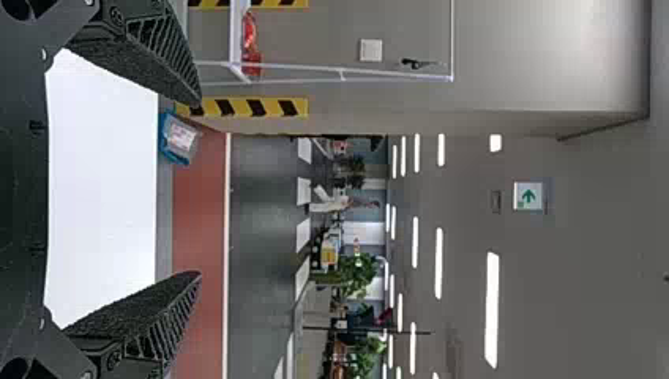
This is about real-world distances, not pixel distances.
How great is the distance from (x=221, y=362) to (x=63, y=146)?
10.238 feet

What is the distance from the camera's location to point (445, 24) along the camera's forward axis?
1939mm

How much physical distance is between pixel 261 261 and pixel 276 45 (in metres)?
2.82

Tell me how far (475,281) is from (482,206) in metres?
1.02

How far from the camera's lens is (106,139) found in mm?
383

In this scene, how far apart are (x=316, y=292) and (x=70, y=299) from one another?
341.14 inches

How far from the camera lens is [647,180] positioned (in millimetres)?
1869

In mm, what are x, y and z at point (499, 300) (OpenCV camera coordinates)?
(1803, 1235, 3719)

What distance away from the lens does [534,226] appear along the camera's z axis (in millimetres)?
3049

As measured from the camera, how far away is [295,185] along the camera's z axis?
6.44 meters

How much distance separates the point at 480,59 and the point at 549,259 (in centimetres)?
183.5

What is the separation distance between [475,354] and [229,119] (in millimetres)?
4213

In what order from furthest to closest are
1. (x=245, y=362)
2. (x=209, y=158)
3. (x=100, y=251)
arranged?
(x=245, y=362)
(x=209, y=158)
(x=100, y=251)

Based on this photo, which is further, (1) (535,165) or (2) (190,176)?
(1) (535,165)

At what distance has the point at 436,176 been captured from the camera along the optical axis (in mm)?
6728

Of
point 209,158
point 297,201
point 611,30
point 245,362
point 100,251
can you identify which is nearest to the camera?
point 100,251

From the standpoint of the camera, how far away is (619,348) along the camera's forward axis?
2.04 metres

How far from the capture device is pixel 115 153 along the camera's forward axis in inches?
15.69

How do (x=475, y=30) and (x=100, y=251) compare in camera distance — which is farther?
(x=475, y=30)

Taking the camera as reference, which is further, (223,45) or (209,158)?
(209,158)

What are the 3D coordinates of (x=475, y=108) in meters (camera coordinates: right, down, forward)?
(0.793, -0.449, 1.915)

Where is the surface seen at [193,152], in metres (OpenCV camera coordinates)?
(-0.827, -0.209, 1.993)

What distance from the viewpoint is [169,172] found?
205.6cm
